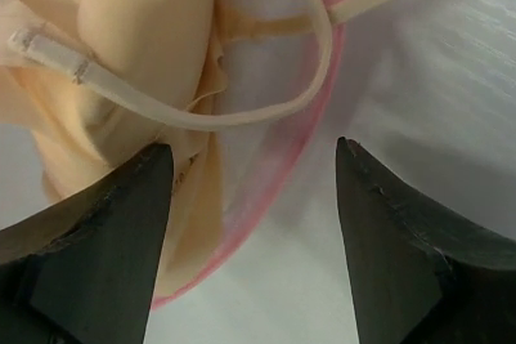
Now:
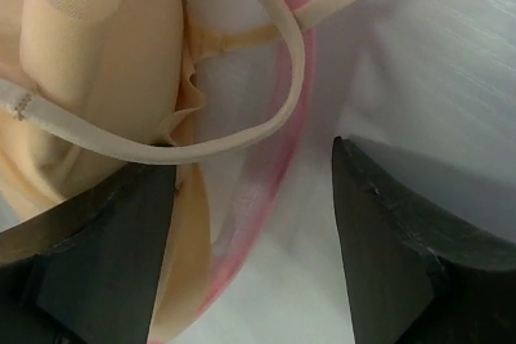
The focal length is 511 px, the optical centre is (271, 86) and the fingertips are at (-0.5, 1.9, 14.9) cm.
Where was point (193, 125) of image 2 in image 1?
[212, 105]
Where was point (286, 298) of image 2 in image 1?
[288, 269]
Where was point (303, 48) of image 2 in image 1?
[331, 40]
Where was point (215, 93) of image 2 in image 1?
[241, 80]
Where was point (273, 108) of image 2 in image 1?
[297, 90]
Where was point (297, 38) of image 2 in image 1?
[327, 30]
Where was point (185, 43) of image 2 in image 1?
[215, 26]
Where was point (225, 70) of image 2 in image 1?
[251, 55]
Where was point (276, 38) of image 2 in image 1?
[306, 29]
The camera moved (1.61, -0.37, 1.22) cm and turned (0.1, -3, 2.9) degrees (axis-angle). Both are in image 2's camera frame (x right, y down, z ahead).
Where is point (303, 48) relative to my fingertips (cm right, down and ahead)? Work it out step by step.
Same point in image 1: (331, 40)
Lens distortion: small
Without the rotation = (331, 40) rotated by (-0.1, 3, -2.9) degrees = (356, 37)
Disparity in x = 356 - 303 = 53 px
Pixels from centre = 356 - 271 = 85 px
Depth = (focal length * move right - pixels from centre * move ahead) / disparity = (511 * 1.61 - 85 * 1.22) / 53 = (822.71 - 103.7) / 53 = 719.01 / 53 = 13.6 cm
Right of the camera = (x - centre x) * depth / focal length = (303 - 271) * 13.6 / 511 = 0.9 cm
Down from the camera = (y - centre y) * depth / focal length = (48 - 86) * 13.6 / 511 = -1.0 cm
Offset = (right, down, depth) - fingertips = (0.9, -1.0, 13.6) - (-0.5, 1.9, 14.9) = (1.4, -2.9, -1.3) cm
Between the fingers? no
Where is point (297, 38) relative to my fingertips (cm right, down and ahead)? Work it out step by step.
Same point in image 1: (327, 30)
Lens distortion: small
Without the rotation = (327, 30) rotated by (-0.1, 3, -2.9) degrees = (351, 27)
Disparity in x = 351 - 297 = 54 px
Pixels from centre = 351 - 271 = 80 px
Depth = (focal length * move right - pixels from centre * move ahead) / disparity = (511 * 1.61 - 80 * 1.22) / 54 = (822.71 - 97.6) / 54 = 725.11 / 54 = 13.4 cm
Right of the camera = (x - centre x) * depth / focal length = (297 - 271) * 13.4 / 511 = 0.7 cm
Down from the camera = (y - centre y) * depth / focal length = (38 - 86) * 13.4 / 511 = -1.3 cm
Offset = (right, down, depth) - fingertips = (0.7, -1.3, 13.4) - (-0.5, 1.9, 14.9) = (1.2, -3.2, -1.5) cm
Between the fingers? no
